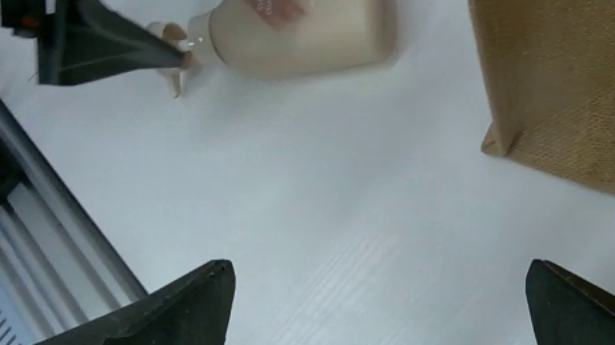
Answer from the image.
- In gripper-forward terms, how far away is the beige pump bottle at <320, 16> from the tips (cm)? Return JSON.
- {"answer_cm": 26.3}
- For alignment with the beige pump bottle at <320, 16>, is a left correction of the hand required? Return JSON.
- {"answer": true}
